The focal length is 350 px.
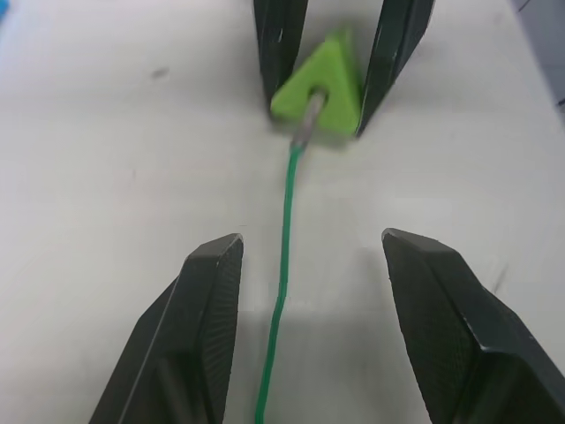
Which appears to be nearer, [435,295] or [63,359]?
[435,295]

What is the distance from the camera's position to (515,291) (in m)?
0.11

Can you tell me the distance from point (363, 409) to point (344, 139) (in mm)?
92

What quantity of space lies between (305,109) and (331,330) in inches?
2.92

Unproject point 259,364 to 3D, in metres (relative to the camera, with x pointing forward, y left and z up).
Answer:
(0.101, 0.007, -0.045)

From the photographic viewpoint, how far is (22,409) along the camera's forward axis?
96 millimetres

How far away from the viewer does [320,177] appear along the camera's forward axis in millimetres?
127

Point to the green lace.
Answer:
(287, 222)

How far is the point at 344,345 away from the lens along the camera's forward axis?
0.334 feet

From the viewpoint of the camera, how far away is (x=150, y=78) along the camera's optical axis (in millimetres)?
151

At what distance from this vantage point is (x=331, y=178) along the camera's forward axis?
12.7 centimetres

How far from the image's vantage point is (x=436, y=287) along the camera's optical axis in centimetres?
6.6

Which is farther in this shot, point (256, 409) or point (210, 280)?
point (256, 409)

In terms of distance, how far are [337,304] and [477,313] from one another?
0.170ft

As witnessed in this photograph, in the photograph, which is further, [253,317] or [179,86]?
[179,86]

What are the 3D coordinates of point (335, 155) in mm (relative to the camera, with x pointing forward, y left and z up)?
(132, -20, 21)

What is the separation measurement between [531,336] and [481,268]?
0.196 ft

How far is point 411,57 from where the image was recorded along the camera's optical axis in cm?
14.9
